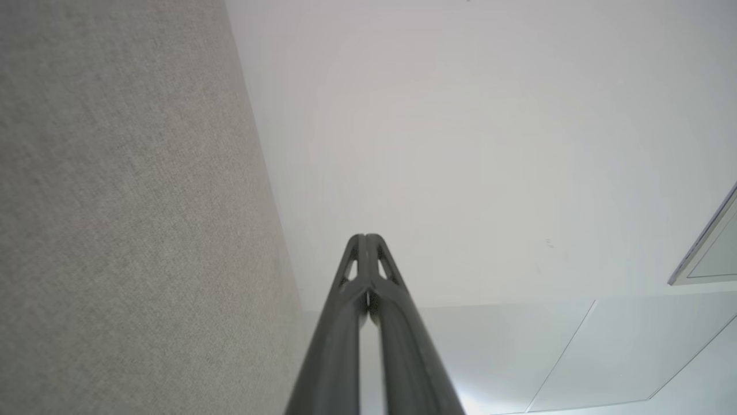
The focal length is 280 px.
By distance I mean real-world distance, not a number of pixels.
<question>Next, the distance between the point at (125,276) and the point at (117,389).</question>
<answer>6.5 centimetres</answer>
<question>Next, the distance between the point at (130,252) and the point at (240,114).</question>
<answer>20.7 centimetres</answer>
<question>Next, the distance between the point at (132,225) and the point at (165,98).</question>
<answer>9.5 centimetres</answer>
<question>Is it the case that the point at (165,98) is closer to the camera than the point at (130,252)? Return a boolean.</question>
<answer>false</answer>
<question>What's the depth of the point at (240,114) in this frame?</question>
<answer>33.0 centimetres</answer>
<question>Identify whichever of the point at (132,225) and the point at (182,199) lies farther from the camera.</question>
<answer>the point at (182,199)</answer>
